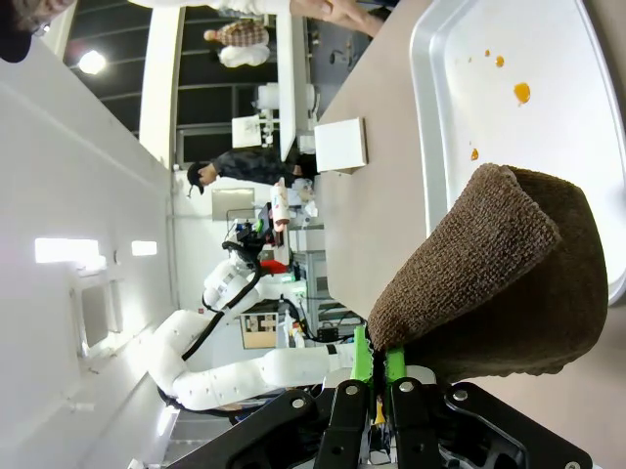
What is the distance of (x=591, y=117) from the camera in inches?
7.90

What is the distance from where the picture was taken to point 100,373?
103.75 inches

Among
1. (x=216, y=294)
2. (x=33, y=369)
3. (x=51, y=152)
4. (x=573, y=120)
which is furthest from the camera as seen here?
(x=51, y=152)

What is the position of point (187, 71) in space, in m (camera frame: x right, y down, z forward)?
(-2.175, -3.124, 5.694)

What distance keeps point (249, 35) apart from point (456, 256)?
15.803ft

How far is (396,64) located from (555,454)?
603mm

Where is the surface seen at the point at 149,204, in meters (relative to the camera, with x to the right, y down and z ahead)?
(-2.168, -0.548, 4.545)

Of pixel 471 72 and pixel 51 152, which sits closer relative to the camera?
pixel 471 72

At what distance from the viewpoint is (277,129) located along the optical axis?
4.91 meters

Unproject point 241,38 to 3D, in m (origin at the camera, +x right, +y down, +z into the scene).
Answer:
(-0.856, -2.646, 4.014)

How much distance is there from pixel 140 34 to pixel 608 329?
6900 millimetres

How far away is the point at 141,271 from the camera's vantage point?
405.5 cm

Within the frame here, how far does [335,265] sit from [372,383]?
0.97 metres

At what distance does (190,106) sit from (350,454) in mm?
6660

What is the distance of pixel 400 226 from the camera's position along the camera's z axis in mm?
592

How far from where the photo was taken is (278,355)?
92.0 centimetres

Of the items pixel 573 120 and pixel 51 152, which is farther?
pixel 51 152

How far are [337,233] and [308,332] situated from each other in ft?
5.13

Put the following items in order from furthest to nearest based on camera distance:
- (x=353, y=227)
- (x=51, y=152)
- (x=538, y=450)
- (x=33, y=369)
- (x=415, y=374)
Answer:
(x=51, y=152) → (x=33, y=369) → (x=353, y=227) → (x=415, y=374) → (x=538, y=450)

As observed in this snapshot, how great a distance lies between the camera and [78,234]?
2.60 meters

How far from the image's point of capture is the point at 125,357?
3239 mm

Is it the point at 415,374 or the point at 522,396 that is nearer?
the point at 415,374

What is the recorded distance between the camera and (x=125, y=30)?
495.5cm
